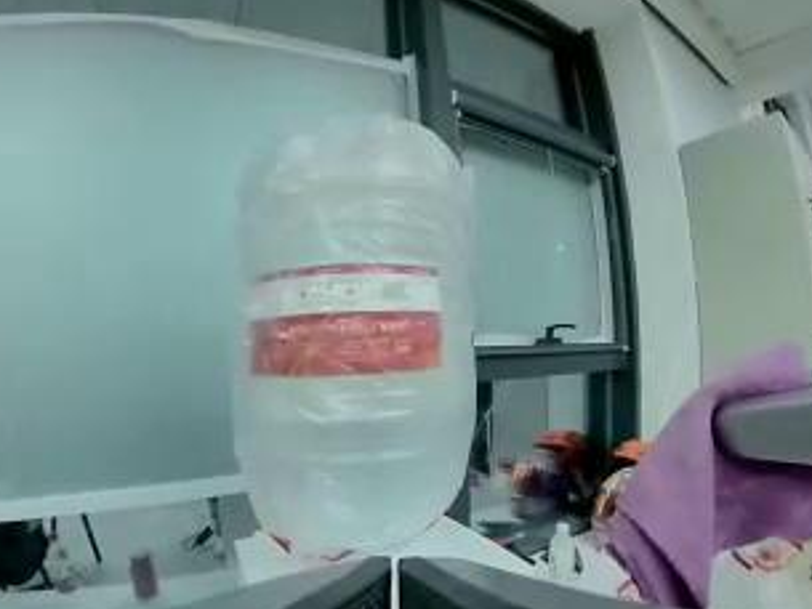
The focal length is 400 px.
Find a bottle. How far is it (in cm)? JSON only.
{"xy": [358, 389], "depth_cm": 34.3}
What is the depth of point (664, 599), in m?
0.158
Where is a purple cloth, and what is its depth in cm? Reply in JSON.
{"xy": [693, 501], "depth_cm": 15.2}
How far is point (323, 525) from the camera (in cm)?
34.5
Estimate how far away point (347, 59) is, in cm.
100.0
